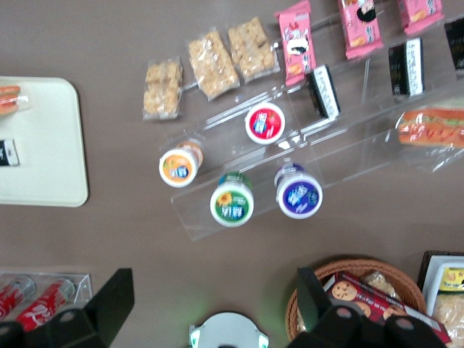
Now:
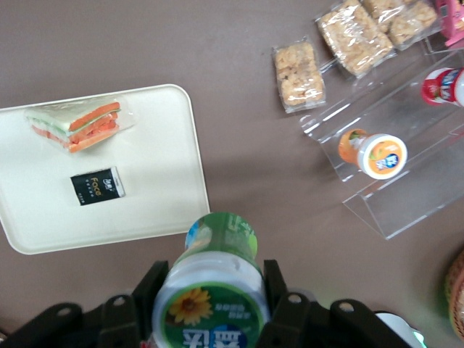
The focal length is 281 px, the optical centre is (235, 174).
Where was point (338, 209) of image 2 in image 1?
[200, 211]
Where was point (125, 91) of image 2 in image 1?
[25, 78]
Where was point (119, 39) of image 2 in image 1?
[23, 33]
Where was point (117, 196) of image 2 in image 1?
[7, 164]
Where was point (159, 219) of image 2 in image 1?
[46, 190]
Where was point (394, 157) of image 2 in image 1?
[185, 170]
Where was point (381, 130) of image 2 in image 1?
[241, 149]
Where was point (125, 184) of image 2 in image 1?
[20, 156]
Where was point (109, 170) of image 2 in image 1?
[3, 141]
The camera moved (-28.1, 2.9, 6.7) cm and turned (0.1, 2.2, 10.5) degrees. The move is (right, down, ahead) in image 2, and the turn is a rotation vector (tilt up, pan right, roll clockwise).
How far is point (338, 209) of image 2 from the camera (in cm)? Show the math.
In image 1: (200, 211)
Lens distortion: small
Without the rotation = (200, 211) rotated by (-0.1, -2.2, -10.5) degrees = (196, 218)
Parallax in x = 196 - 338 = -142 px
Pixels from centre = 196 - 235 = -39 px
Depth = (focal length * move right - pixels from centre * move ahead) / parallax = (281 * (-28.1) - (-39) * 6.7) / (-142) = (-7896.1 - (-261.3)) / (-142) = -7634.8 / (-142) = 53.8 cm
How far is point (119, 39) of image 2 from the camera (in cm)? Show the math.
In image 1: (23, 33)
Lens distortion: small
Without the rotation = (23, 33) rotated by (-0.1, -2.2, -10.5) degrees = (-17, 72)
Parallax in x = -17 - 119 = -136 px
Pixels from centre = -17 - 235 = -252 px
Depth = (focal length * move right - pixels from centre * move ahead) / parallax = (281 * (-28.1) - (-252) * 6.7) / (-136) = (-7896.1 - (-1688.4)) / (-136) = -6207.7 / (-136) = 45.6 cm
